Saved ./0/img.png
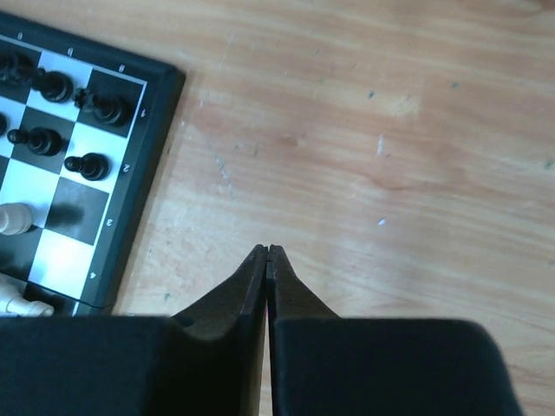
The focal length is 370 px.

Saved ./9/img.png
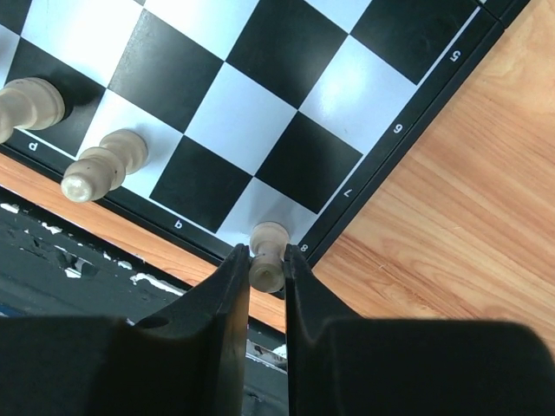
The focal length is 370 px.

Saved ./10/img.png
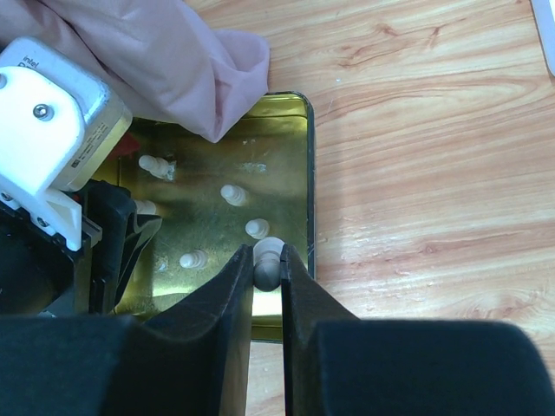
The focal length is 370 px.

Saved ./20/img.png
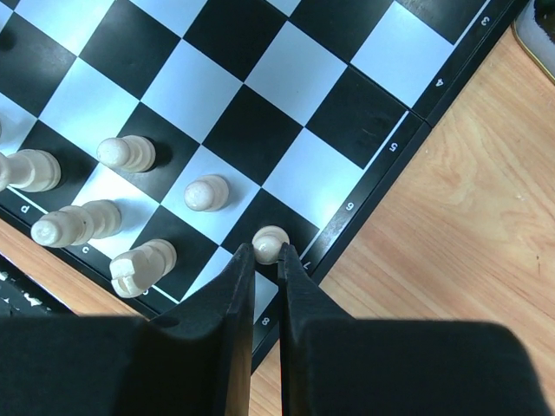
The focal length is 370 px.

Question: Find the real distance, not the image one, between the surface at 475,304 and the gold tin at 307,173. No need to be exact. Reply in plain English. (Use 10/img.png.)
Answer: The distance separating the surface at 475,304 and the gold tin at 307,173 is roughly 6in.

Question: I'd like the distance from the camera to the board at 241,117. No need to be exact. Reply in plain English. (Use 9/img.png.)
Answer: Seen from the camera, the board at 241,117 lies at a depth of 6in.

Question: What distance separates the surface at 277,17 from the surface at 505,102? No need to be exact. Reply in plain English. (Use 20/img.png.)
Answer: The segment joining the surface at 277,17 and the surface at 505,102 has a length of 4in.

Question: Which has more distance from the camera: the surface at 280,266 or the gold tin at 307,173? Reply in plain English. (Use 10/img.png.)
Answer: Of the gold tin at 307,173 and the surface at 280,266, the one with the larger depth is the gold tin at 307,173.

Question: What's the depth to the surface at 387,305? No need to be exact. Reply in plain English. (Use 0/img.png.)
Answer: Along the camera's viewing axis, the surface at 387,305 is 8in out.

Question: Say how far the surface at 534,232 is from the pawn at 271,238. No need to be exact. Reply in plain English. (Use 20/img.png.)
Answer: The Euclidean distance from the surface at 534,232 to the pawn at 271,238 measures 5in.

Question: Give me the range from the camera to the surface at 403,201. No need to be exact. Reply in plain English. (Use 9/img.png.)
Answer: The surface at 403,201 sits 7in from the camera.

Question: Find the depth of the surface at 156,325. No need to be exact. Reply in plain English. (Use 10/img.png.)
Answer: Relative to the camera, the surface at 156,325 sits at a depth of 3in.

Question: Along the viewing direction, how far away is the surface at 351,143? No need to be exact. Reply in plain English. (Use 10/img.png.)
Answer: The range from the camera to the surface at 351,143 is 12in.

